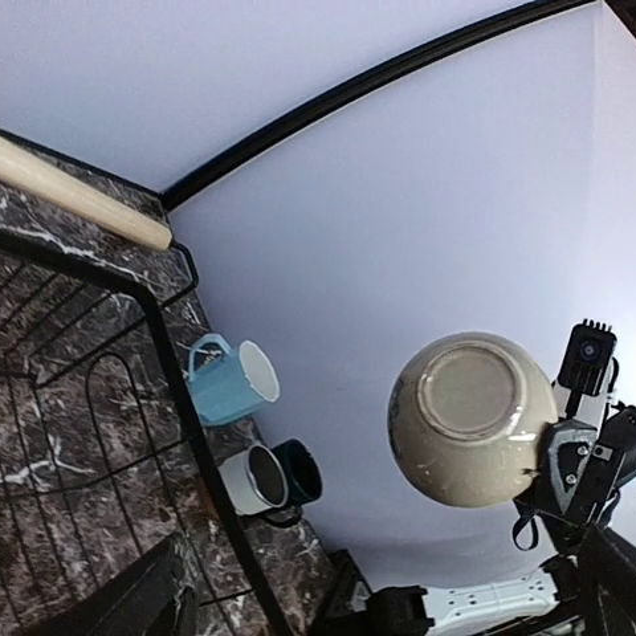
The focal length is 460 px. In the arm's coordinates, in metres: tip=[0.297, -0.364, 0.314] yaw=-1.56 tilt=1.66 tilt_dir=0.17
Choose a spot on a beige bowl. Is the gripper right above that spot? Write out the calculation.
Beige bowl: at (473, 407)
Going straight down, the gripper lands: left of the image
Gap right in the image ≈ 0.047 m
Gap up in the image ≈ 0.143 m
Image right, in the arm's axes = (cos(yaw), sin(yaw)) = (cos(-1.56), sin(-1.56)) = (0.011, -1.000)
Image up, in the arm's axes = (-sin(yaw), cos(yaw)) = (1.000, 0.011)
Move = gap right × image right + gap up × image up = 0.047 × (0.011, -1.000) + 0.143 × (1.000, 0.011) = (0.144, -0.045) m
New position = tip + move = (0.297, -0.364) + (0.144, -0.045) = (0.441, -0.409) m
Distance to move = √(0.144² + (-0.045)²) = 0.151 m
Lined up (within 0.02 m)? 0.151 ≥ 0.02, so no
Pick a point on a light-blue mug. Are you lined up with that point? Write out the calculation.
Light-blue mug: at (237, 380)
Going straight down, the gripper lands: left of the image
Gap right in the image ≈ 0.013 m
Gap up in the image ≈ 0.390 m
Image right, in the arm's axes = (cos(yaw), sin(yaw)) = (cos(-1.56), sin(-1.56)) = (0.011, -1.000)
Image up, in the arm's axes = (-sin(yaw), cos(yaw)) = (1.000, 0.011)
Move = gap right × image right + gap up × image up = 0.013 × (0.011, -1.000) + 0.390 × (1.000, 0.011) = (0.390, -0.009) m
New position = tip + move = (0.297, -0.364) + (0.390, -0.009) = (0.687, -0.373) m
Distance to move = √(0.390² + (-0.009)²) = 0.390 m
Lined up (within 0.02 m)? 0.390 ≥ 0.02, so no
